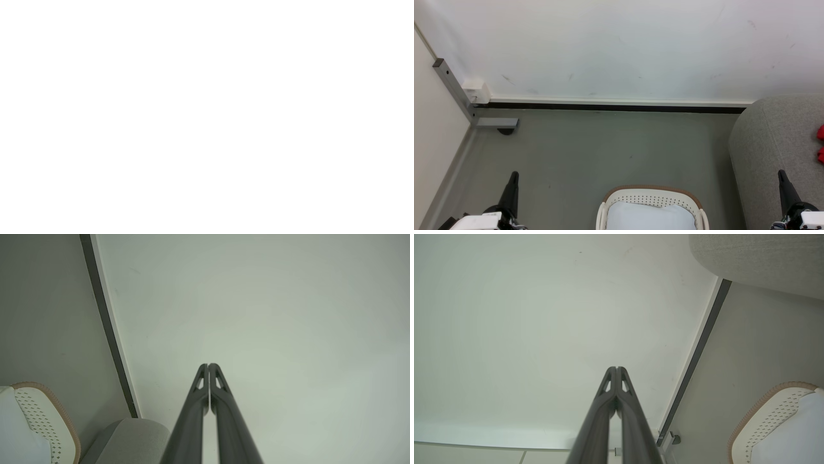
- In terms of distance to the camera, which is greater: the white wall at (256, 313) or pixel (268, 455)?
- pixel (268, 455)
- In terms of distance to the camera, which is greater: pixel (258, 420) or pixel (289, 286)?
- pixel (258, 420)
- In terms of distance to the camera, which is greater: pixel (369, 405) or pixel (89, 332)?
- pixel (369, 405)
